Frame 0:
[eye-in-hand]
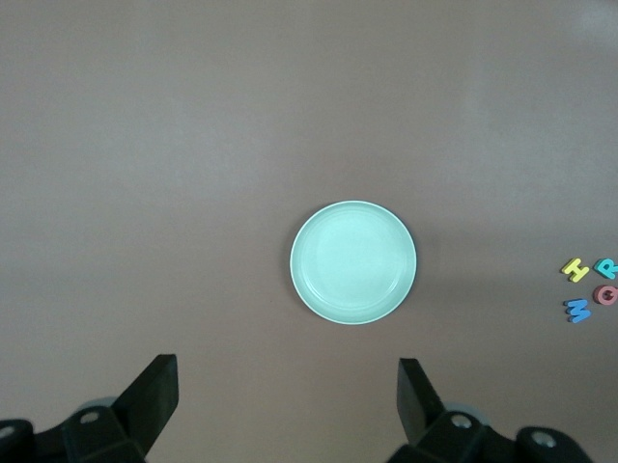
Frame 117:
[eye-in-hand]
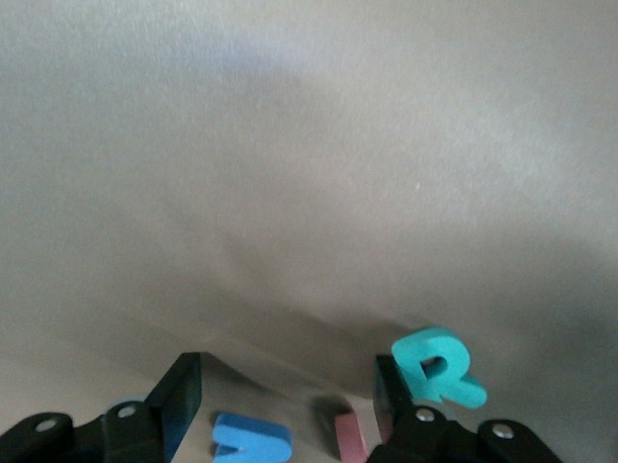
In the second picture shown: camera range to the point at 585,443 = 6 inches
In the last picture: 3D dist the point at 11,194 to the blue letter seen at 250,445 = 5 inches
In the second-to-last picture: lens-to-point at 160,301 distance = 25 inches
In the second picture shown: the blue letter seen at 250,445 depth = 6 inches
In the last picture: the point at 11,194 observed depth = 5 inches
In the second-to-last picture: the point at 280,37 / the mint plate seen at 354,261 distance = 15 inches
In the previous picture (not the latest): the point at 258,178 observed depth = 24 inches
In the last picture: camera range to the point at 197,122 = 5 inches
